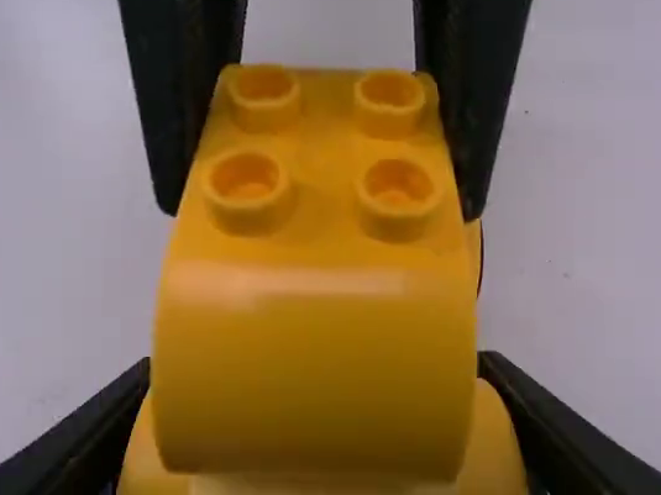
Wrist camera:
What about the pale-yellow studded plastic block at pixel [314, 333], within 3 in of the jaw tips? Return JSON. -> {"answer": true}
